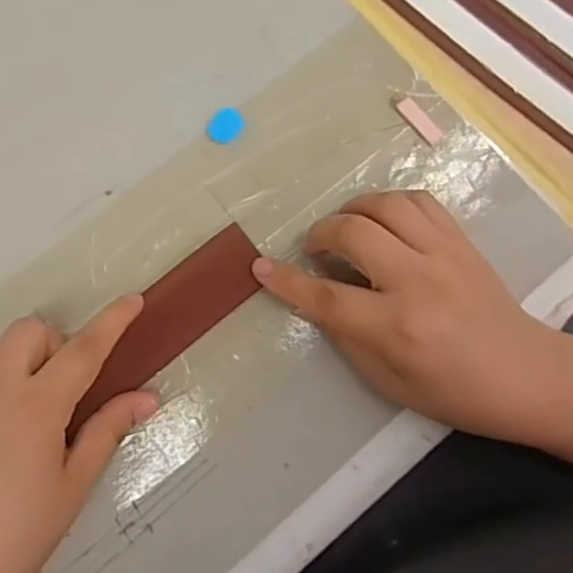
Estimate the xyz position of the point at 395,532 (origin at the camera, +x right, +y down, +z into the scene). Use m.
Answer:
(0.054, 0.127, 0.371)

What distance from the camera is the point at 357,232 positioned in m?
0.28

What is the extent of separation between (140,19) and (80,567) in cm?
29.1

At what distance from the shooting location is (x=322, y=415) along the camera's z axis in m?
0.34

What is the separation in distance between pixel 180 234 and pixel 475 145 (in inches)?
6.73

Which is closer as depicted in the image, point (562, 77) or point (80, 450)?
point (80, 450)

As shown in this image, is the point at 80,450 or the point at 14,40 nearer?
the point at 80,450

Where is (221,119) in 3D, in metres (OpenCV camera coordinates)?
(-0.038, -0.095, 0.328)

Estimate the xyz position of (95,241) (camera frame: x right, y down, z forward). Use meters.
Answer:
(-0.105, -0.025, 0.316)

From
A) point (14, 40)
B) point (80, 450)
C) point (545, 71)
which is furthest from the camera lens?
point (545, 71)

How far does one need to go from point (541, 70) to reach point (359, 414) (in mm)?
217

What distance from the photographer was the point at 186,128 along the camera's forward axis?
32.6 cm

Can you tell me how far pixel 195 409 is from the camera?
32.3 centimetres

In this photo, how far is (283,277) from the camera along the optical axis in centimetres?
30.5

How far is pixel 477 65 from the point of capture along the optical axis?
1.136 feet

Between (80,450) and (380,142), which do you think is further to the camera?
(380,142)

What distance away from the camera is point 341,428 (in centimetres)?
33.9

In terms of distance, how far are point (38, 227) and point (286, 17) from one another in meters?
0.19

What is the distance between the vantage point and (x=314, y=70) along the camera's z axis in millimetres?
333

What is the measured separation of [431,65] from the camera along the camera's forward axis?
0.34 m

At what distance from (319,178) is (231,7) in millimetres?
116

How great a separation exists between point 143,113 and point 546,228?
23.1 centimetres

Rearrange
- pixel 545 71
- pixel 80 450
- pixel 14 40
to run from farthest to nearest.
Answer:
pixel 545 71
pixel 14 40
pixel 80 450
